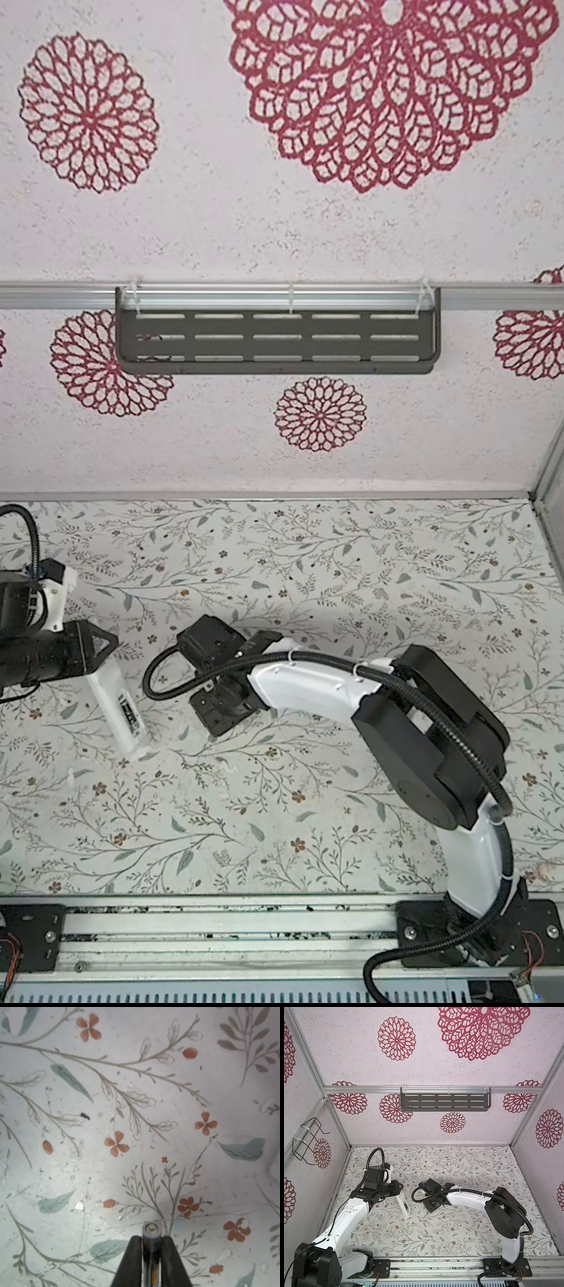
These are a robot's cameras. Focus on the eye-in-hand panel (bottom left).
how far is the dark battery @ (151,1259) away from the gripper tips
0.6 centimeters
